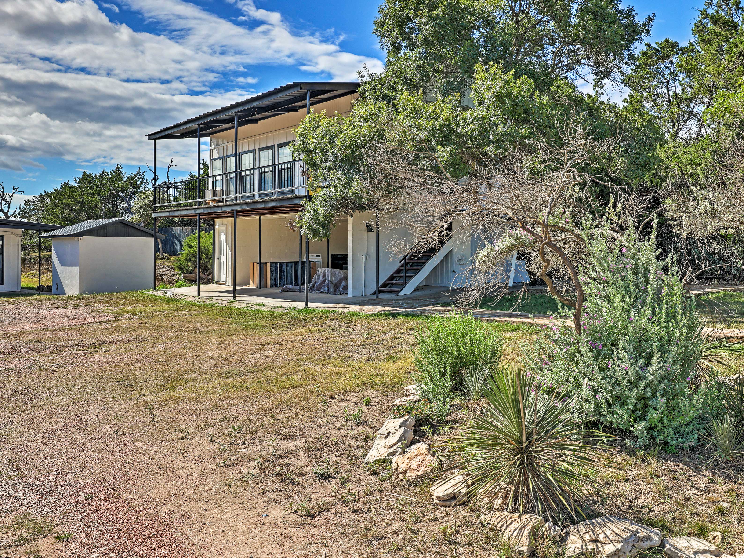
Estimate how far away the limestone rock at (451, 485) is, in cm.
351.4
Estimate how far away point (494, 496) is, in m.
3.389
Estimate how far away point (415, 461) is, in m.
3.973
